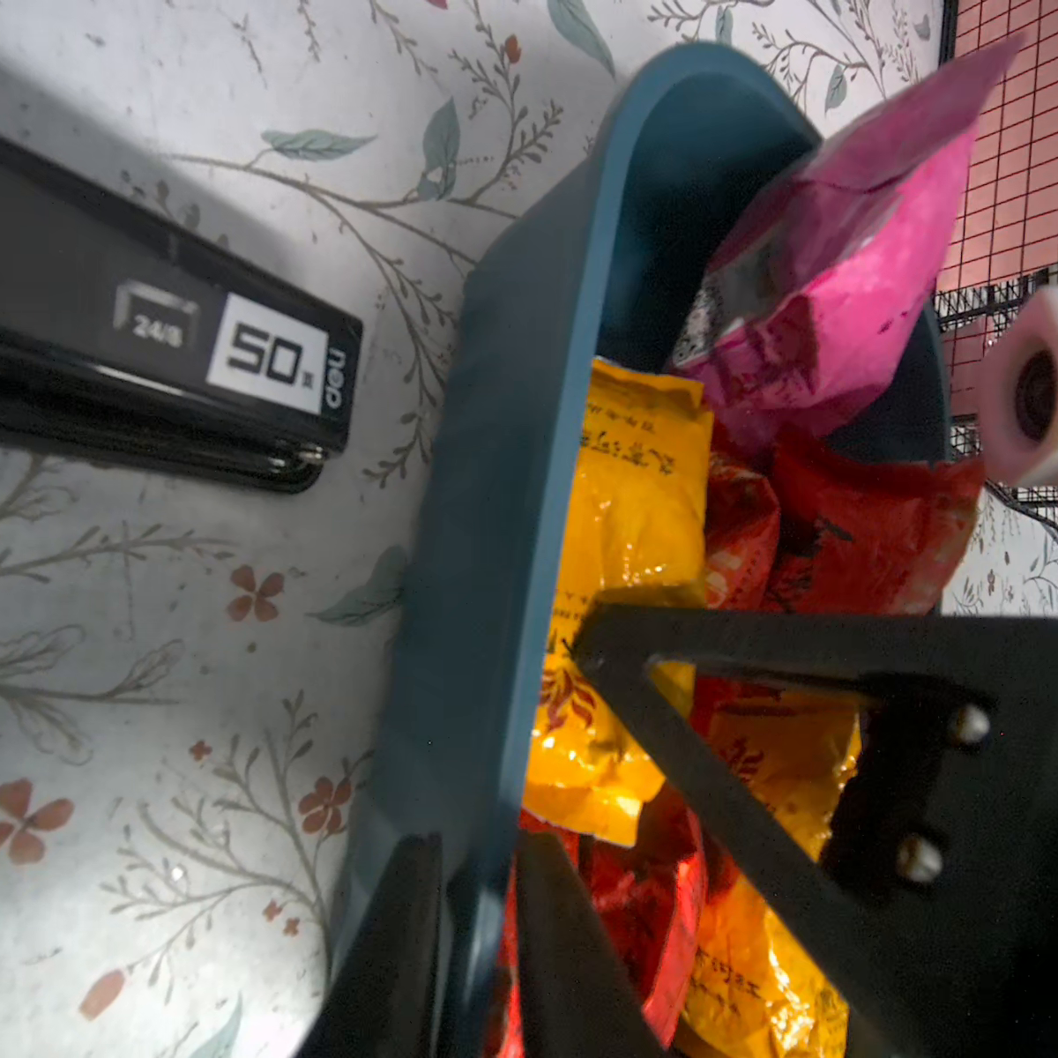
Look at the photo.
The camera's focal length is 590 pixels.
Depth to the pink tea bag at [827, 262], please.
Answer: 0.120 m
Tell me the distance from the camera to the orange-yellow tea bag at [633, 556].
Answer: 0.133 m
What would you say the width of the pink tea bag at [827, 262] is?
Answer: 0.040 m
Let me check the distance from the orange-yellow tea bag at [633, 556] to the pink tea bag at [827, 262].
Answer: 0.068 m
